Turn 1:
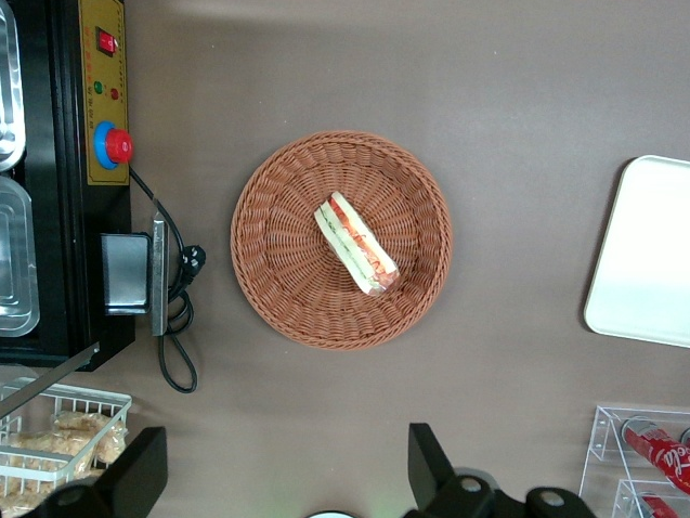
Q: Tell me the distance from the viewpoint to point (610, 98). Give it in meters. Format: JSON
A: {"result_m": 0.578}
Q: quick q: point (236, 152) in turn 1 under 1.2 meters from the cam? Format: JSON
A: {"result": true}
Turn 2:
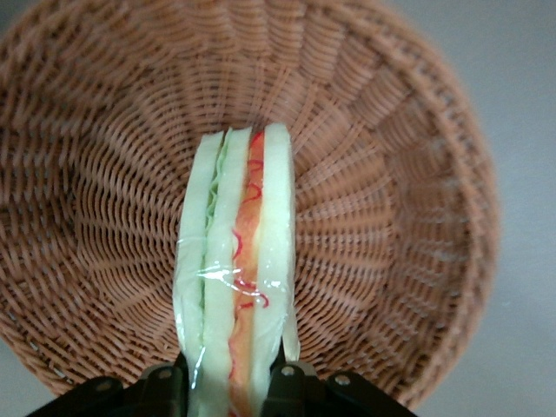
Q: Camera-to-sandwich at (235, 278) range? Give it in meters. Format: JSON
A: {"result_m": 0.129}
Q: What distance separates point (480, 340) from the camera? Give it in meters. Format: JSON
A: {"result_m": 0.244}
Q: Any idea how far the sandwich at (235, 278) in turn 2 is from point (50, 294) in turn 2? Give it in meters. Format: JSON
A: {"result_m": 0.165}
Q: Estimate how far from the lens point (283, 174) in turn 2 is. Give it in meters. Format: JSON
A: {"result_m": 0.144}
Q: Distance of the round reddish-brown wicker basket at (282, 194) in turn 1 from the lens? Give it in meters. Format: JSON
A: {"result_m": 0.582}
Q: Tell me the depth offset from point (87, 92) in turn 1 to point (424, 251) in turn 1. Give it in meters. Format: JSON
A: {"result_m": 0.115}
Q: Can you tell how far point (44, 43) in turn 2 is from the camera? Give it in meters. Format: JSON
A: {"result_m": 0.162}
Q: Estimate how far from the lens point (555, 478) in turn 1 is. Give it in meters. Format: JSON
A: {"result_m": 0.673}
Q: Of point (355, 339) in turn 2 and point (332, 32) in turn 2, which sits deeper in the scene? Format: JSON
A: {"result": "point (355, 339) in turn 2"}
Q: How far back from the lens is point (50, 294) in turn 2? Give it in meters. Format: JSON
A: {"result_m": 0.220}
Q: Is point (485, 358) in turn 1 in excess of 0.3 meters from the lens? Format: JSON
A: {"result": true}
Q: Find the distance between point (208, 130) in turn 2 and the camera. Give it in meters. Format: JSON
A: {"result_m": 0.203}
